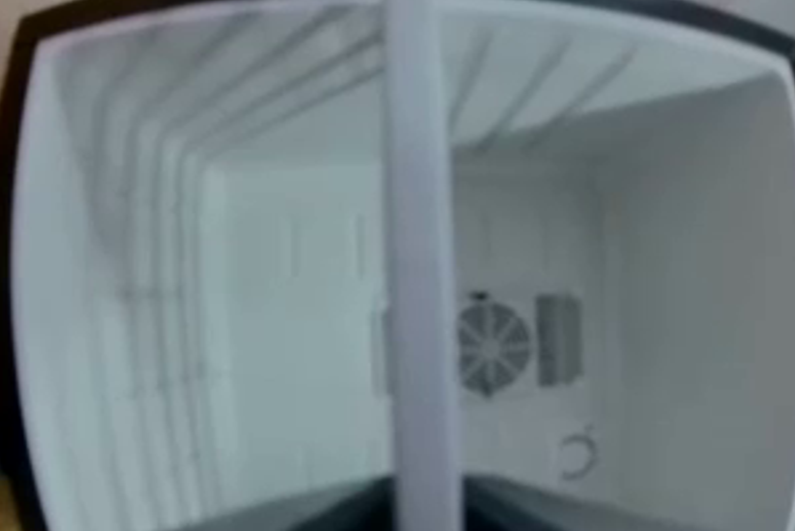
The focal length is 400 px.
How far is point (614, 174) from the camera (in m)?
0.336
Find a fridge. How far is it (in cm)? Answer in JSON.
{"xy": [92, 292], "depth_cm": 17.9}
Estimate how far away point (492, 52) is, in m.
0.190
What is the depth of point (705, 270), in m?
0.248
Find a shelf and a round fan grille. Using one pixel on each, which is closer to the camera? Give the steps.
Shelf: pixel (417, 212), depth ≈ 7.4 cm
Round fan grille: pixel (494, 342), depth ≈ 35.3 cm
Compare the depths: 7.4 < 35.3
Closer to the camera: shelf
